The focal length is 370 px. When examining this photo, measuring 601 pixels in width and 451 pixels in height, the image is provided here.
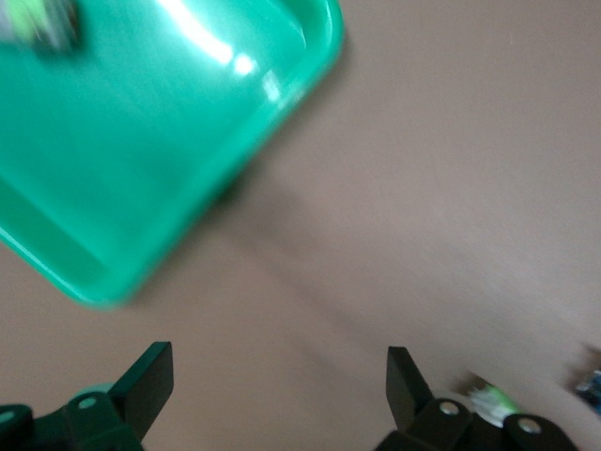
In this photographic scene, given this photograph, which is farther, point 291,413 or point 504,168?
point 291,413

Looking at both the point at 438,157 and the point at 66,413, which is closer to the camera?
the point at 66,413

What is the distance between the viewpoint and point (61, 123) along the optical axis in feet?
0.792

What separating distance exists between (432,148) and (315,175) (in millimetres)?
77

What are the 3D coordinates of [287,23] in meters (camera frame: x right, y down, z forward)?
(-0.010, -0.127, 0.223)

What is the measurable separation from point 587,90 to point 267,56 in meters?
0.200

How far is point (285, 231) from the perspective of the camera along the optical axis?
0.251 meters

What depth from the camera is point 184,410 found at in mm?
285

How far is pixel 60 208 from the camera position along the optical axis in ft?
0.832

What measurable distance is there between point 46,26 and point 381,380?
31.4cm

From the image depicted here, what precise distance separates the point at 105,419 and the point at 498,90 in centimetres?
25.7

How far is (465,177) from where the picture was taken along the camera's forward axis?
0.238 metres

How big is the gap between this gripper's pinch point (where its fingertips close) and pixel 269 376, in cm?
12.3

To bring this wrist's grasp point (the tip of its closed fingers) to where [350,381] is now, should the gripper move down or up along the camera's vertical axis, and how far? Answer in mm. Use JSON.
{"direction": "down", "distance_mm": 52}

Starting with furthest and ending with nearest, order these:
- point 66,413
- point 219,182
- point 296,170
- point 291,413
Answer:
1. point 291,413
2. point 296,170
3. point 219,182
4. point 66,413

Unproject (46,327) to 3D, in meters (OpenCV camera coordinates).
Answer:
(-0.196, 0.075, 0.275)

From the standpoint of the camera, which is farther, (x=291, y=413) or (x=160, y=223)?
(x=291, y=413)

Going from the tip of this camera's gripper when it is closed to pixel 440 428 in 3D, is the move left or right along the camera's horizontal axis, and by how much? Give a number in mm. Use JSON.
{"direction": "right", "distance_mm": 47}

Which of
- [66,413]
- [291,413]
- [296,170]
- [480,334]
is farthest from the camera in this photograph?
[291,413]

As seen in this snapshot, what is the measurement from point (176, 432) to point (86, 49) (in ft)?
0.940

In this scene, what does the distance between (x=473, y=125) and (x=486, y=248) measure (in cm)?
8.3

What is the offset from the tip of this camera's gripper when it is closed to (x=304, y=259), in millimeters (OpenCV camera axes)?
(11, -41, 90)

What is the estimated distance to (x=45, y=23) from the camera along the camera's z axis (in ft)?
0.670

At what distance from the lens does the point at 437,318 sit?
0.260 meters

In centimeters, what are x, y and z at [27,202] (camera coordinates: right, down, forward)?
(-19.3, -1.9, 25.3)

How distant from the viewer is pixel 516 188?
238mm

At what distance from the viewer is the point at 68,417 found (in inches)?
3.87
